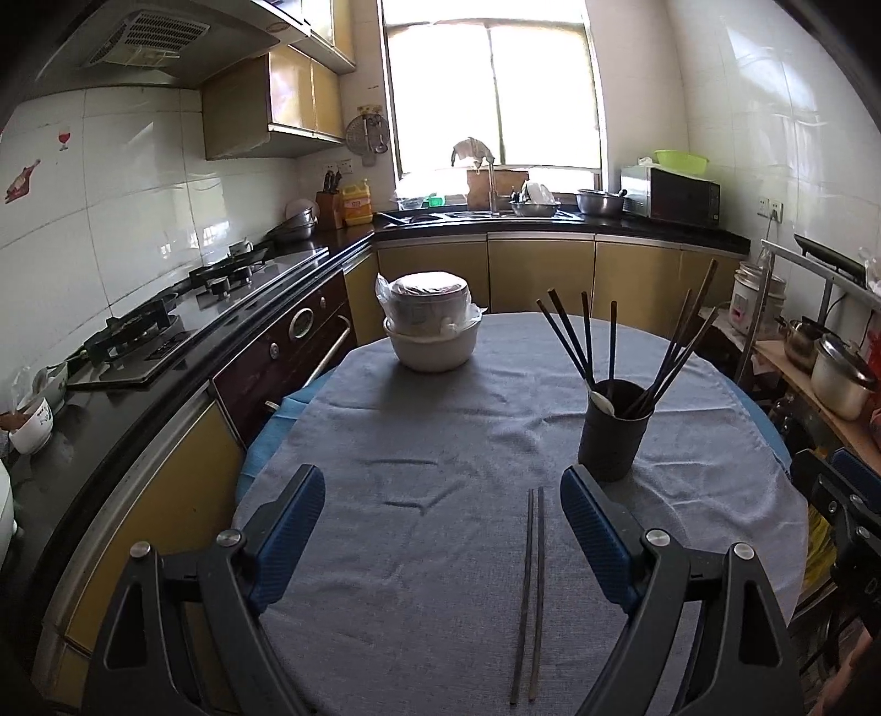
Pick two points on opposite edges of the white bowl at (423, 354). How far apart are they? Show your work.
Physical size ≈ 14.9 cm
Edges: (392, 345), (475, 344)
Size in pixels = √((475 - 392)² + (345 - 344)²) = 83 px
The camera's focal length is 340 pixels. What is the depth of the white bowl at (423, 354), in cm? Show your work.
Distance = focal length · physical size / size in pixels = 340 · 14.9 / 83 = 61.0 cm
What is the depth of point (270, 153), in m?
1.162
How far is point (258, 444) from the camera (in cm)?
46.8
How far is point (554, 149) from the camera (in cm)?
143.9
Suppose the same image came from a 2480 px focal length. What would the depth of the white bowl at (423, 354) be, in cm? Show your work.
Distance = focal length · physical size / size in pixels = 2480 · 14.9 / 83 = 445.2 cm
